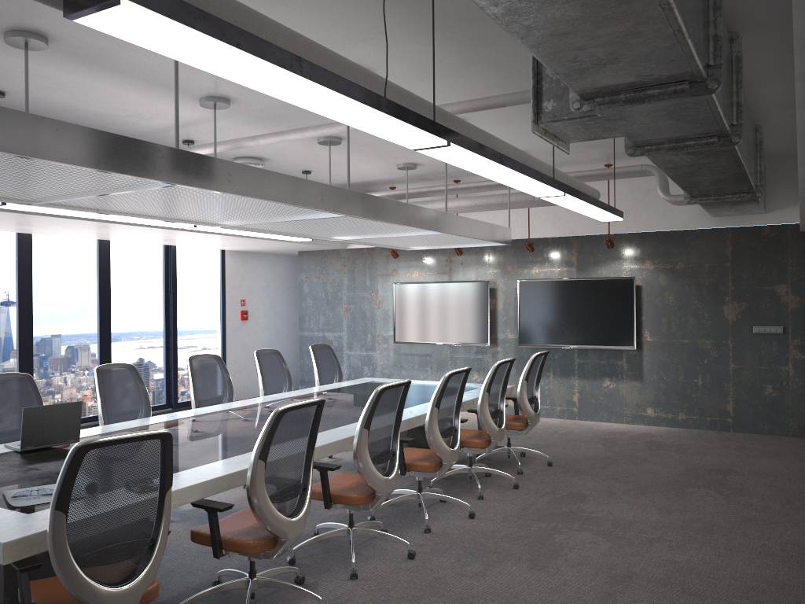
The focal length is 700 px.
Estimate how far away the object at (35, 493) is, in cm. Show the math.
Opposite edges: (12, 495), (53, 490)
Physical size ≈ 19.5 cm
Apparent size = √((53 − 12)² + (495 − 490)²) = 41 px
Distance = focal length × physical size / apparent size = 700 × 19.5 / 41 = 332.9 cm
